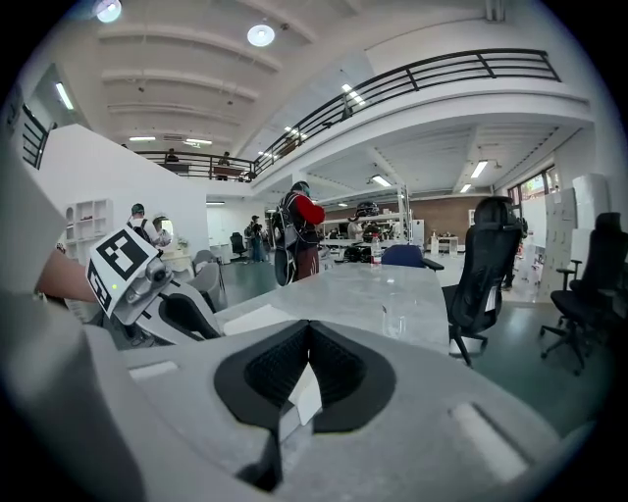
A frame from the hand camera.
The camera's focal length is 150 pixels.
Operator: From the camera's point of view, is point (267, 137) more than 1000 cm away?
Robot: No.
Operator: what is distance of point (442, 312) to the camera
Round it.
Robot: 35 cm.
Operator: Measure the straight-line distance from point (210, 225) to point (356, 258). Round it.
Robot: 472 cm.
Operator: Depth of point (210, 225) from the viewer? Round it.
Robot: 443 cm.
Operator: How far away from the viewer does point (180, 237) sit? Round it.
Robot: 229 cm.
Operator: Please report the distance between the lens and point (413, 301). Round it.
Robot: 45 cm.
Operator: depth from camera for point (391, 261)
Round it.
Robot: 122 cm.
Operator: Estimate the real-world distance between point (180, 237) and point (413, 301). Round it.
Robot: 344 cm.
